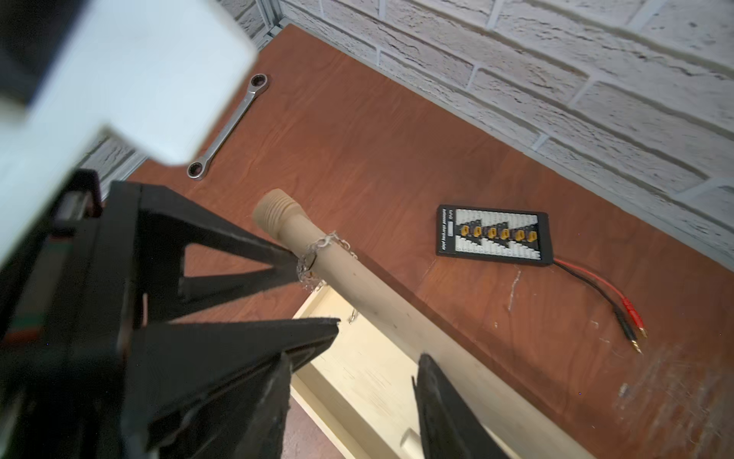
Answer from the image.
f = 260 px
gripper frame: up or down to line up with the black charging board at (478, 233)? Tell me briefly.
Move down.
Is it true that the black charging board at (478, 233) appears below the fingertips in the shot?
No.
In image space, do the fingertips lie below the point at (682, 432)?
No.
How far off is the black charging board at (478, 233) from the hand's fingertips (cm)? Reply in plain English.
Distance from the fingertips to the black charging board: 30.7 cm.
